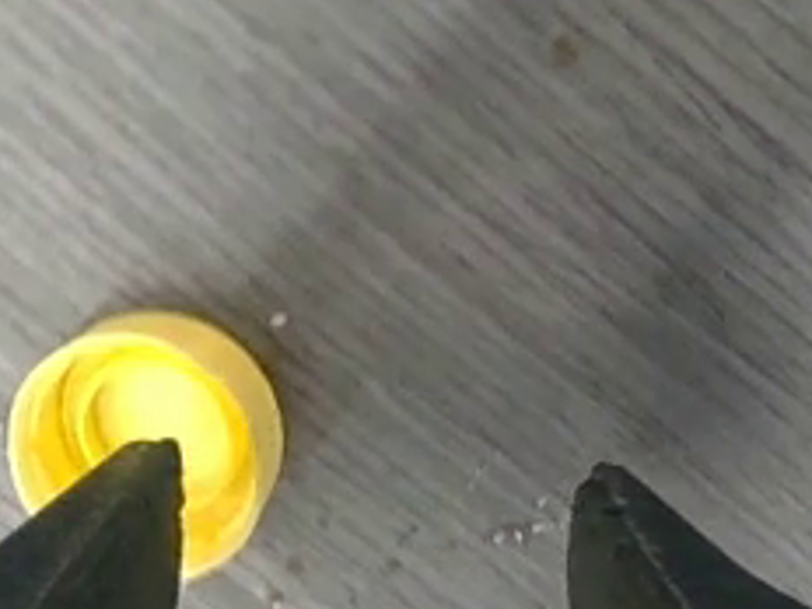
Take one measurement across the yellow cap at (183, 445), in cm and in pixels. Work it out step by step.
Real size ≈ 3.1 cm
Opposite edges: (26, 378), (273, 484)
Size in the image = √((273 − 26)² + (484 − 378)²) = 269 px
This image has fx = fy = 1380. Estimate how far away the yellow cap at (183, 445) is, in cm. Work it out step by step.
Depth = focal length × real size ÷ size in the image = 1380 × 3.1 ÷ 269 = 15.9 cm
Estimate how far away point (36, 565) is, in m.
0.11
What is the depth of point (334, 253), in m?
0.15
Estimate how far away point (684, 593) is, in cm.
10.2
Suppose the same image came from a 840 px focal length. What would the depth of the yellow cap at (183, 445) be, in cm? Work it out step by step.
Depth = focal length × real size ÷ size in the image = 840 × 3.1 ÷ 269 = 9.7 cm
